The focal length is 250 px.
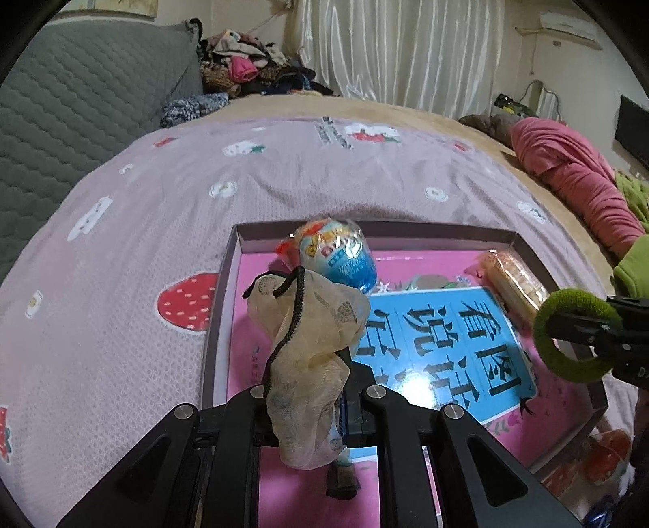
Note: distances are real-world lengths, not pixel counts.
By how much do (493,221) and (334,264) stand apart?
258mm

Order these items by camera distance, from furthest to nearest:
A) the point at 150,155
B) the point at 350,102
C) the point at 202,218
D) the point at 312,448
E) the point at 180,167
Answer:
the point at 350,102 → the point at 150,155 → the point at 180,167 → the point at 202,218 → the point at 312,448

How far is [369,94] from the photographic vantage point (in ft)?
5.805

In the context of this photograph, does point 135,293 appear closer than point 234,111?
Yes

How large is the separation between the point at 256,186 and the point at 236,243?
0.118m

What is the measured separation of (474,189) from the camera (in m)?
0.321

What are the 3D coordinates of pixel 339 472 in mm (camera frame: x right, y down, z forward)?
(10, 103, 105)

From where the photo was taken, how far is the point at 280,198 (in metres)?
0.258

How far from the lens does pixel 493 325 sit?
0.173 metres

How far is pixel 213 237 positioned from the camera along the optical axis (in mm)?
215

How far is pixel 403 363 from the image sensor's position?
0.495 feet

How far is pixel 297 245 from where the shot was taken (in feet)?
0.545

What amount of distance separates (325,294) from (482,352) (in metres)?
0.151

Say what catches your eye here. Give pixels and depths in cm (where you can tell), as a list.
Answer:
- shallow box [450,234]: 22.1 cm
- wrapped pastry [513,282]: 17.4 cm
- pink strawberry-print blanket [162,228]: 22.0 cm
- fuzzy green ring [568,337]
- red blanket [576,171]
- blue-and-white wrapped toy [341,252]: 15.3 cm

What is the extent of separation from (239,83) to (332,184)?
132.8 centimetres

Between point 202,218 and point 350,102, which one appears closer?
point 202,218

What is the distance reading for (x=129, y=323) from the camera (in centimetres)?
14.8

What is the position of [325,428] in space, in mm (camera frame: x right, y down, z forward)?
(2, 46, 67)
